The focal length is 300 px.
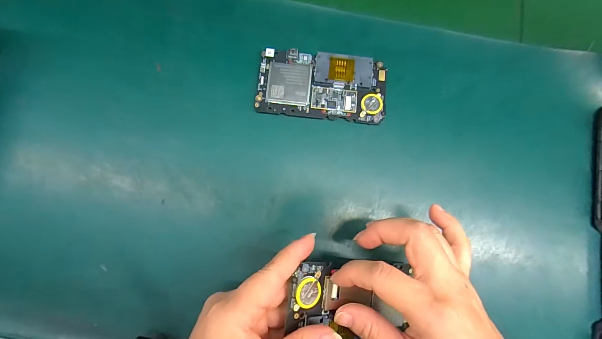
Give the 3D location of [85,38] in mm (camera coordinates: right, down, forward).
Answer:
(-215, -131, 297)

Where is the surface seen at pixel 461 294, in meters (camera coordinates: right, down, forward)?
(0.096, 0.074, 0.177)

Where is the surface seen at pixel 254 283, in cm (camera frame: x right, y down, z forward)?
(-2.8, 6.8, 17.8)

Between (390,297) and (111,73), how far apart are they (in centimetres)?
31.7

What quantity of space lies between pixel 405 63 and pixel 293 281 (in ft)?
0.772

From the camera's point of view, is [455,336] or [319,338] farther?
[319,338]

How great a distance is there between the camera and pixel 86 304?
0.798 feet

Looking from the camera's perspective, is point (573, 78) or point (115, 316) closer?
point (115, 316)

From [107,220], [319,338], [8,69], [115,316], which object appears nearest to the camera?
[319,338]

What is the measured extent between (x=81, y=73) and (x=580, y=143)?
0.501 m

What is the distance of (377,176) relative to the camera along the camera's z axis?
11.07 inches

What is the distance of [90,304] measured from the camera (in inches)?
9.58

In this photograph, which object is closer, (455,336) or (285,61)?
(455,336)

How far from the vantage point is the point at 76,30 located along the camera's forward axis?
0.298 metres

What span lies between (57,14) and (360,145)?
332 millimetres

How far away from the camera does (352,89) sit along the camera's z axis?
0.294 metres

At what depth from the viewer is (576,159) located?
0.971 ft

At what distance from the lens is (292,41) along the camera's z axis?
31.0cm

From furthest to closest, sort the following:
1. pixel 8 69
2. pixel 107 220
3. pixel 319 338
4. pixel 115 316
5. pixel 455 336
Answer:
pixel 8 69 > pixel 107 220 > pixel 115 316 > pixel 319 338 > pixel 455 336

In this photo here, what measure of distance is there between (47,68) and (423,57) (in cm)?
37.3

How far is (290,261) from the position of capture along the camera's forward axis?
0.634 ft

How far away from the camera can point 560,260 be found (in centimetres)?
27.7

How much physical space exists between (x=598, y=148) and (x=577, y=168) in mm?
28
